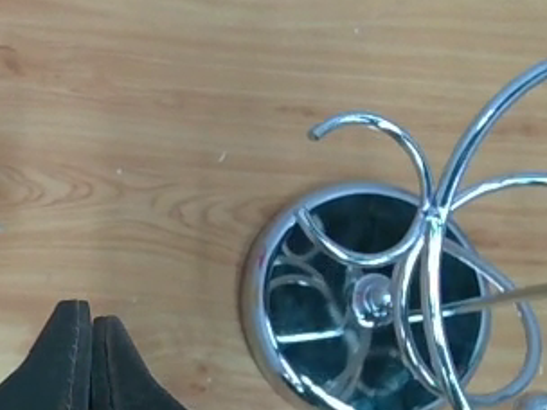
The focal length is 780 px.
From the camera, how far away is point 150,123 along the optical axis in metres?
0.475

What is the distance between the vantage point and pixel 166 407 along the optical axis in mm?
95

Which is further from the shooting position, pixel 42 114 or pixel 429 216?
pixel 42 114

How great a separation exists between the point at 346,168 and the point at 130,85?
143mm

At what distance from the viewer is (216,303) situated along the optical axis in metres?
0.463

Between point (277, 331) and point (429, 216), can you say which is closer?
point (429, 216)

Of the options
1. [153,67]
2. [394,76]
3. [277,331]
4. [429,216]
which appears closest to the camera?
[429,216]

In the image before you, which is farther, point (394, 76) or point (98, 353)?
point (394, 76)

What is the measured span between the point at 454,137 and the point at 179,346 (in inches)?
8.75

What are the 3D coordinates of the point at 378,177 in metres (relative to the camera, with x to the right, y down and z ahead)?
(0.062, -0.017, 0.511)

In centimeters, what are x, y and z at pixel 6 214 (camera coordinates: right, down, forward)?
(-15.6, 0.5, 43.7)

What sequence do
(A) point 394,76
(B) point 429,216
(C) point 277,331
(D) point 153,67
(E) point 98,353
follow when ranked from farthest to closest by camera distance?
(A) point 394,76 > (D) point 153,67 > (C) point 277,331 > (B) point 429,216 > (E) point 98,353

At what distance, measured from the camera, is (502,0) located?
0.565 meters

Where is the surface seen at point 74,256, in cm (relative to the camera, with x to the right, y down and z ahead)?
(-11.6, 3.0, 44.4)

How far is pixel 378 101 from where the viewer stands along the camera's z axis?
0.523 m

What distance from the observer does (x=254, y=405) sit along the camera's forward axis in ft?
1.496

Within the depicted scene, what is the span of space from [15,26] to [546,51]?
0.347m

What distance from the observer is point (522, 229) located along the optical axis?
531 millimetres

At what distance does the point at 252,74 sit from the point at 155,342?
0.179m

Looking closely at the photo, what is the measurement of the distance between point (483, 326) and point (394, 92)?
0.506 feet

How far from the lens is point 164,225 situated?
0.464 meters

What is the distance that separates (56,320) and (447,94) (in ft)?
1.445

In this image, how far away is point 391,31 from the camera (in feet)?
1.760
